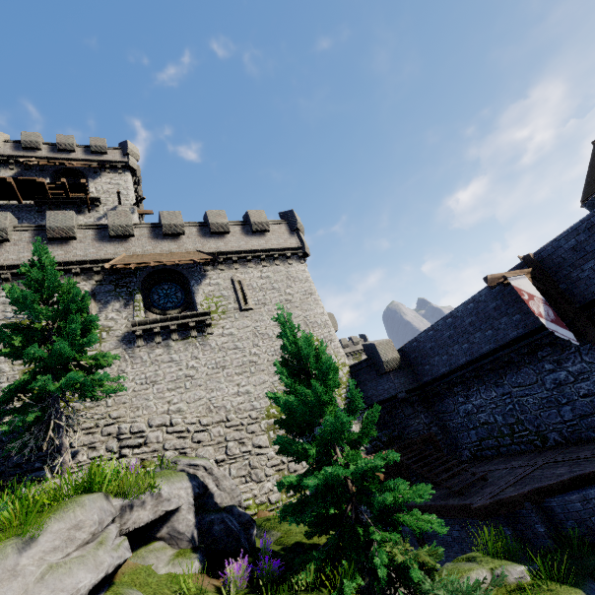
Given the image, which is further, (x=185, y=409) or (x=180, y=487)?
(x=185, y=409)

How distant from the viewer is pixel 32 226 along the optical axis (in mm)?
17547

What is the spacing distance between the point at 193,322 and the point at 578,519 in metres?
16.8

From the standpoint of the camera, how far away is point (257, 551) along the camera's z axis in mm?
9520

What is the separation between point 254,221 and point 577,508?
21.0m

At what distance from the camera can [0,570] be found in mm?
4509

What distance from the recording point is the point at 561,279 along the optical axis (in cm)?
1231

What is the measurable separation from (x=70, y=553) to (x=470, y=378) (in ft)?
56.7

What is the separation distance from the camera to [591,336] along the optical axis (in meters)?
11.5

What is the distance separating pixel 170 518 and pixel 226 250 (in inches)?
616

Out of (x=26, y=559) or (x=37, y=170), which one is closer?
(x=26, y=559)

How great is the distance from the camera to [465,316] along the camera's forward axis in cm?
1600

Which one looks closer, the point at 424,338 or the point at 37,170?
the point at 424,338

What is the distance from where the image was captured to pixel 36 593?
4576 mm

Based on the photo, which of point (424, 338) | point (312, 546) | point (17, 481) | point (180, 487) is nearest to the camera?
point (180, 487)

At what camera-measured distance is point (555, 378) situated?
13.3m

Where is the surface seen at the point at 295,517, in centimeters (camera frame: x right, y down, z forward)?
(-7, 527, 752)

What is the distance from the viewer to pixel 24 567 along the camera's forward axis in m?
4.72

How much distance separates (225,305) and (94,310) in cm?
689

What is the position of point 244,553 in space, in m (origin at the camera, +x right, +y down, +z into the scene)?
(-1.50, 7.21, 8.84)

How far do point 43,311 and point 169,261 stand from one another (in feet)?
27.8

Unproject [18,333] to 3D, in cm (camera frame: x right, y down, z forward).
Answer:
(-1007, 130, 1115)

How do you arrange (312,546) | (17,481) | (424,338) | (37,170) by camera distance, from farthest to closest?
(37,170), (424,338), (17,481), (312,546)
